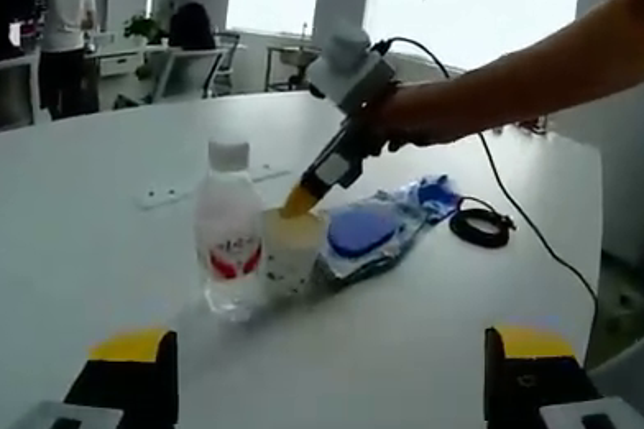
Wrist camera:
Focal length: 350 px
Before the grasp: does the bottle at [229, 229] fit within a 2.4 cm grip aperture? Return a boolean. false
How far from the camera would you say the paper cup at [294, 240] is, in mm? 322
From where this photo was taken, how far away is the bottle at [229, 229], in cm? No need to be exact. 26
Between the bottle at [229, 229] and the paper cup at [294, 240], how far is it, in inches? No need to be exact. 3
